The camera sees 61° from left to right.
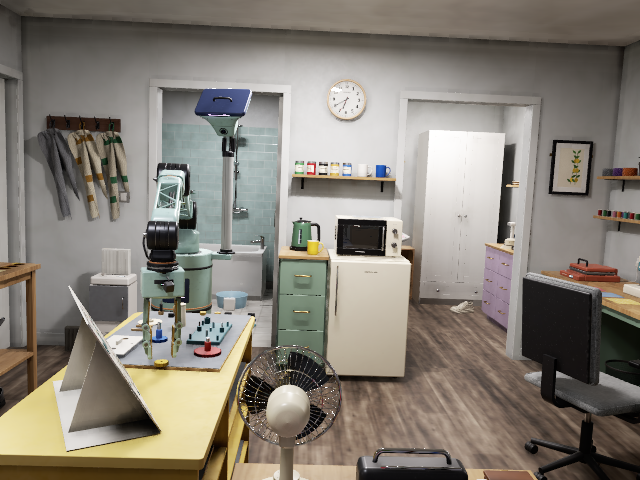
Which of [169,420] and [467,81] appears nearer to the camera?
[169,420]

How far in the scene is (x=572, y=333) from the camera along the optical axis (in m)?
2.36

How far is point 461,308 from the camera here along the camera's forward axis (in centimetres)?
592.1

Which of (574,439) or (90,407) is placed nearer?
(90,407)

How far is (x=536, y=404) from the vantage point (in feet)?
11.47

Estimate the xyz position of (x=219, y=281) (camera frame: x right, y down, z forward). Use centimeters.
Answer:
(-112.7, 46.5, 606.7)

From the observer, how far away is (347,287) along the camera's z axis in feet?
12.09

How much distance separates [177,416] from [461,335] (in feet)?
13.56

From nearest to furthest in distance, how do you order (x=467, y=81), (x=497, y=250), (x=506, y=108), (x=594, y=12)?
(x=594, y=12), (x=467, y=81), (x=497, y=250), (x=506, y=108)

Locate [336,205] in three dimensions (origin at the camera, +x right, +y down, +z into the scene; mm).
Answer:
(129, -269, 4223)

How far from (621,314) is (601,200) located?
153.6 centimetres

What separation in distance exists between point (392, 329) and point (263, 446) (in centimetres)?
130.1

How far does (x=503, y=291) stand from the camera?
5.16 m

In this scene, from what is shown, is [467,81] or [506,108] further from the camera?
[506,108]

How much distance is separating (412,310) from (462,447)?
3130 millimetres

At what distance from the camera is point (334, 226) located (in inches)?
166.95

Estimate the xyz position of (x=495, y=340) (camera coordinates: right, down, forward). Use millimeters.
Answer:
(1599, 916, 4931)

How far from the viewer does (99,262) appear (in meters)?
4.22

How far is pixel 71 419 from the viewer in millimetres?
1249

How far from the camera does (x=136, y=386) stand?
4.813ft

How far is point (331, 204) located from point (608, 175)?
2.09 meters

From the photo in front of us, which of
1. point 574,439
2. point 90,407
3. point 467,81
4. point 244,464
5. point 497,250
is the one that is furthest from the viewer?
point 497,250

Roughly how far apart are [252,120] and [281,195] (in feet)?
8.83
